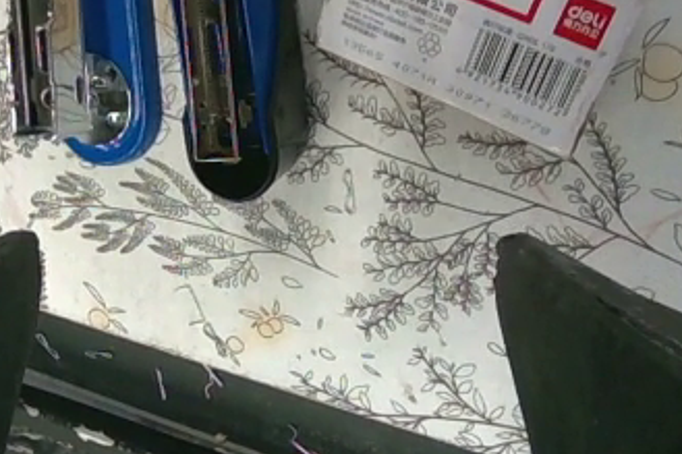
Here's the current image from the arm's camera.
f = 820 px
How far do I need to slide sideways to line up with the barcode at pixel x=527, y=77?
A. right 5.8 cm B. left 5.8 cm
A. right 5.8 cm

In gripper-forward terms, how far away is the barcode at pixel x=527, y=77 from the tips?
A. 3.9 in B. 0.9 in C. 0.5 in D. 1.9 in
D. 1.9 in

